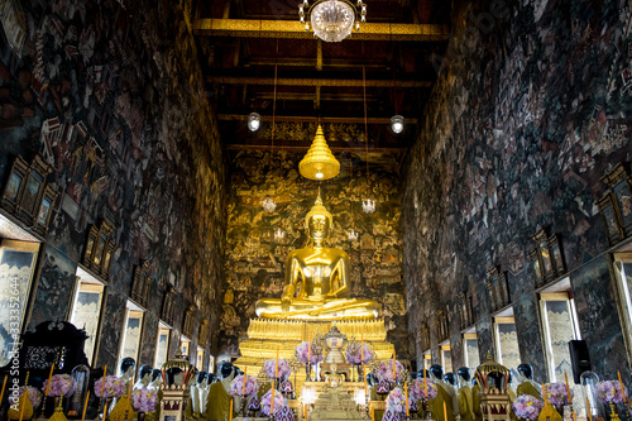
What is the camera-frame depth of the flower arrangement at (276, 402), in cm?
320.9
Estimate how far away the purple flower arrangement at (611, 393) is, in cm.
312.9
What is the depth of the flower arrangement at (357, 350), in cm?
465.2
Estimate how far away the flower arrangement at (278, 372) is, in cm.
404.3
